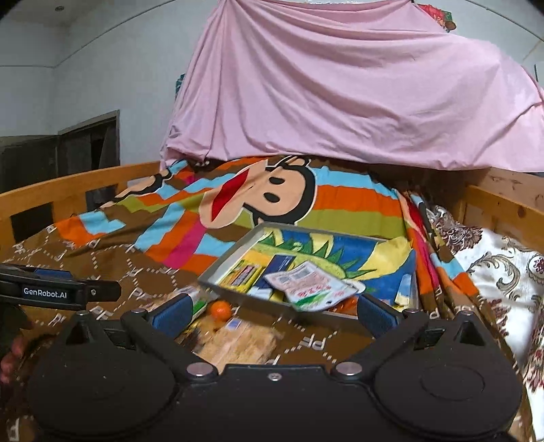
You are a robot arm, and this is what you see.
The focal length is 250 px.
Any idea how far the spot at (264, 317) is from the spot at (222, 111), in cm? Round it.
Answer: 91 centimeters
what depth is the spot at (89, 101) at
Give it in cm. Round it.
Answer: 133 centimeters
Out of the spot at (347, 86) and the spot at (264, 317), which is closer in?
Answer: The spot at (264, 317)
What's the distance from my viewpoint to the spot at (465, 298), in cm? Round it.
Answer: 31 centimeters
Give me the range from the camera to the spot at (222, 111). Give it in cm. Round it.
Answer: 97 centimeters
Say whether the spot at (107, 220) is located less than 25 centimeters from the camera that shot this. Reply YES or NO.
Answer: NO
